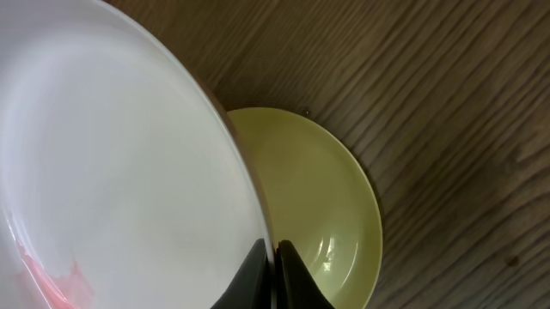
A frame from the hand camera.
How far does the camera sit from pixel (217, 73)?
24.9 cm
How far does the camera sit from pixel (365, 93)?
20.6 cm
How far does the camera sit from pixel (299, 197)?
21.7 cm
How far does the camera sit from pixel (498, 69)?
18.1 cm
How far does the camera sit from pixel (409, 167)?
19.4 cm
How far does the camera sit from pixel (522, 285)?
17.0 cm
